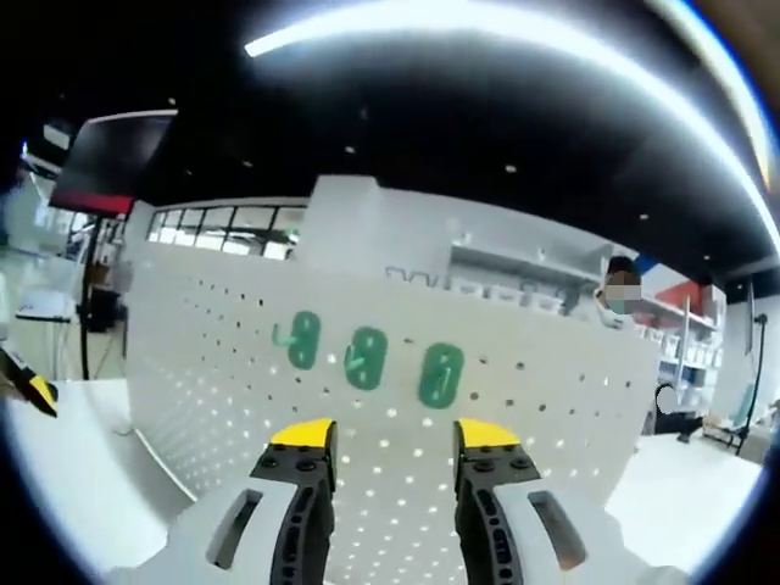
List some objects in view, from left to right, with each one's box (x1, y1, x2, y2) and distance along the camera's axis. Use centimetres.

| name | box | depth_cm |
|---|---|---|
| white pegboard | [127, 244, 658, 585] | 20.8 |
| green plastic hook | [344, 345, 366, 372] | 17.8 |
| green plastic hook | [433, 367, 451, 400] | 16.4 |
| white shelf | [451, 243, 601, 290] | 208.8 |
| white storage bin | [451, 279, 485, 297] | 197.5 |
| white storage bin | [489, 285, 524, 306] | 192.8 |
| white storage bin | [531, 292, 563, 314] | 179.6 |

